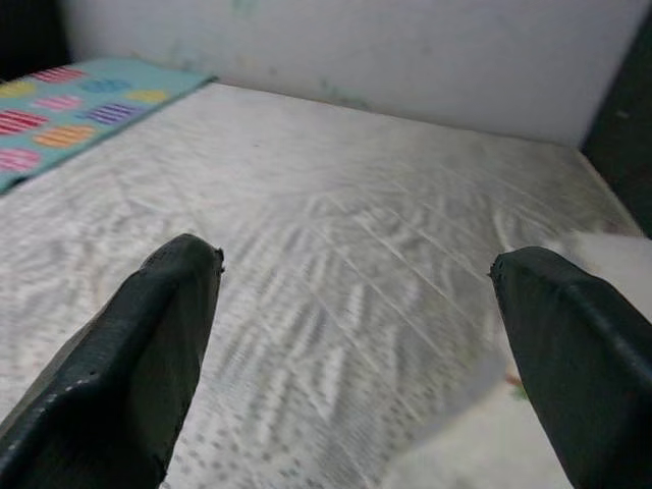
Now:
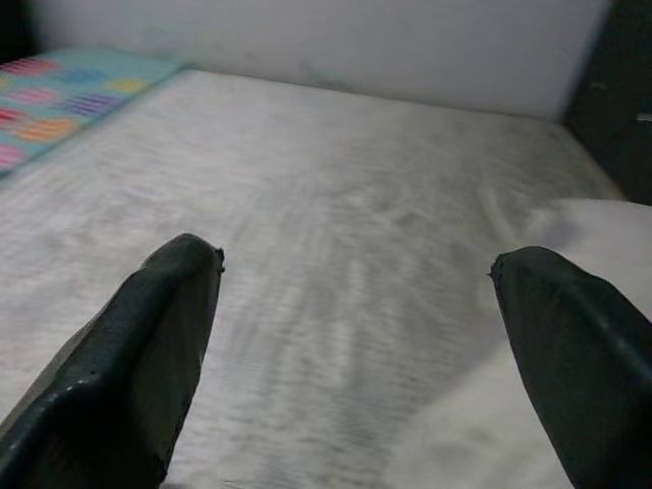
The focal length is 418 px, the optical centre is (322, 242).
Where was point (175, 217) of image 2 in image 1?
[181, 230]
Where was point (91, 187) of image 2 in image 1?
[103, 196]
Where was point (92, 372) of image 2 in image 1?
on the gripper
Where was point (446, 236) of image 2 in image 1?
[453, 264]
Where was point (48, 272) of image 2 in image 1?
[52, 280]
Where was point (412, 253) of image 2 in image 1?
[415, 280]
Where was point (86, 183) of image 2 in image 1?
[99, 192]
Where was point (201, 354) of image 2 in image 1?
on the gripper
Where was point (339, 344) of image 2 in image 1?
[331, 372]
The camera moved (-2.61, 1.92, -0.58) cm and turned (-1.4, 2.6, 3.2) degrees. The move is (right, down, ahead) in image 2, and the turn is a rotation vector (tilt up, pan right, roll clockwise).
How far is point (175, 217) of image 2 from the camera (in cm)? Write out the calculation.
Same point in image 1: (181, 230)
Lens distortion: small
With the camera's turn undone = (181, 230) rotated by (1.4, -2.6, -3.2) degrees = (159, 228)
Parallax in x = 159 - 175 = -16 px
Pixels from centre = 159 - 322 = -163 px
Depth = (focal length × move right - pixels from centre × move ahead) / parallax = (418 × (-2.61) - (-163) × (-0.58)) / (-16) = (-1090.98 - 94.54) / (-16) = -1185.52 / (-16) = 74.1 cm
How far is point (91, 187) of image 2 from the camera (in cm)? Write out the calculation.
Same point in image 1: (103, 196)
Lens distortion: small
With the camera's turn undone = (103, 196) rotated by (1.4, -2.6, -3.2) degrees = (75, 198)
Parallax in x = 75 - 91 = -16 px
Pixels from centre = 75 - 322 = -247 px
Depth = (focal length × move right - pixels from centre × move ahead) / parallax = (418 × (-2.61) - (-247) × (-0.58)) / (-16) = (-1090.98 - 143.26) / (-16) = -1234.24 / (-16) = 77.1 cm
